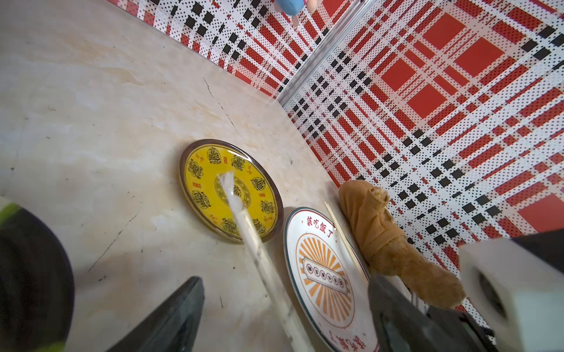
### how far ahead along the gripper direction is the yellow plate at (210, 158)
Approximately 18.6 centimeters.

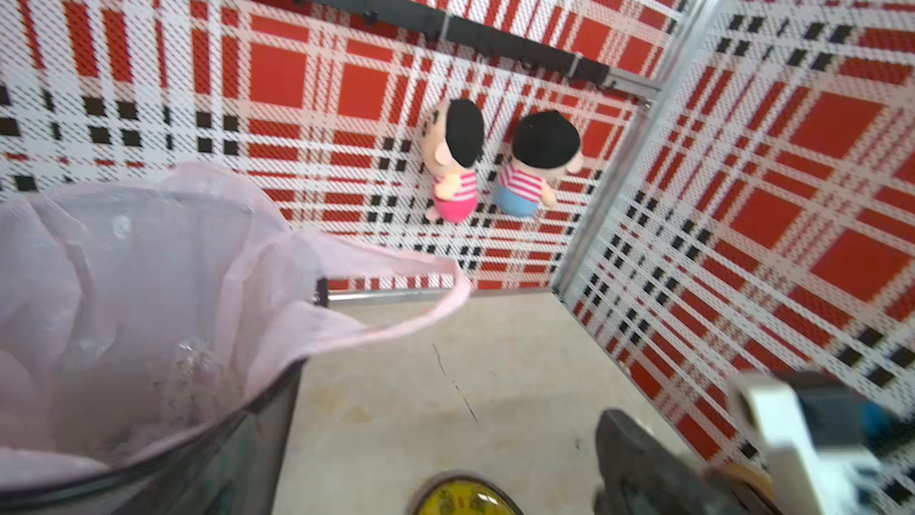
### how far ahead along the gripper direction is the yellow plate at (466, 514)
Approximately 16.3 centimeters.

